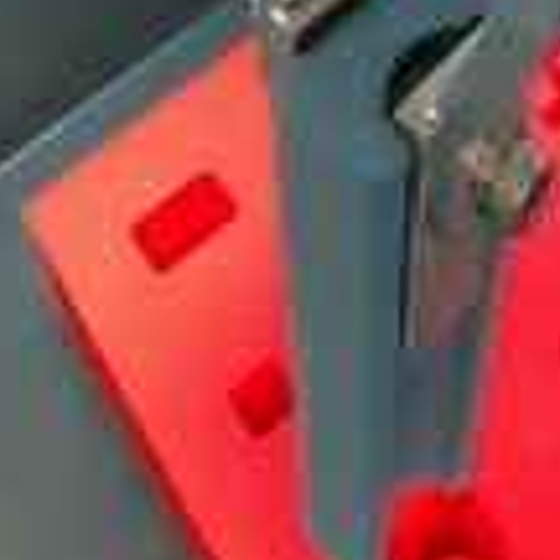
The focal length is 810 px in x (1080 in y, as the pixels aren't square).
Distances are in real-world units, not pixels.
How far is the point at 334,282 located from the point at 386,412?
0.026 metres

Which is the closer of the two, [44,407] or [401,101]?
[401,101]

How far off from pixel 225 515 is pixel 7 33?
9.22 inches

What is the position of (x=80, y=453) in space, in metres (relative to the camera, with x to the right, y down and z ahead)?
(-0.078, 0.051, 0.318)

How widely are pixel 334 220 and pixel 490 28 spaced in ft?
0.103

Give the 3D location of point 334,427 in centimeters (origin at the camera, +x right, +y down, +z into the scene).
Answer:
(1.1, 2.2, 15.7)

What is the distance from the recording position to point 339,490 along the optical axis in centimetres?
16.8

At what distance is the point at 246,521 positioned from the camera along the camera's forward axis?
23.7cm

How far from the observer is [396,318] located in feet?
0.439

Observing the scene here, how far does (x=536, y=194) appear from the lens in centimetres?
11.5

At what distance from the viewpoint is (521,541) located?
0.221 m

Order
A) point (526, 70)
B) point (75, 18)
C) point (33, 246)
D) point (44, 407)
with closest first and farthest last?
point (526, 70)
point (44, 407)
point (33, 246)
point (75, 18)

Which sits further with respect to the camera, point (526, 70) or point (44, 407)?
point (44, 407)

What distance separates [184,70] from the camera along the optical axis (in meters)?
0.429

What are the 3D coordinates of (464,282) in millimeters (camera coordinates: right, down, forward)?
(31, 0, 136)

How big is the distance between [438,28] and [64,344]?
0.254m

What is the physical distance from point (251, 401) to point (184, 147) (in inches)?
3.59

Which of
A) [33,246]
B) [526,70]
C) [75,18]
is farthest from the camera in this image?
[75,18]

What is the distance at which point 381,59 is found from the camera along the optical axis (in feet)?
0.407

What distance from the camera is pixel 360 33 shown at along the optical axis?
0.418ft

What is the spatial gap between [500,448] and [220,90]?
0.163 meters

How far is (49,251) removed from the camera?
0.305 metres

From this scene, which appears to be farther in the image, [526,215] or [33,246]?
[33,246]
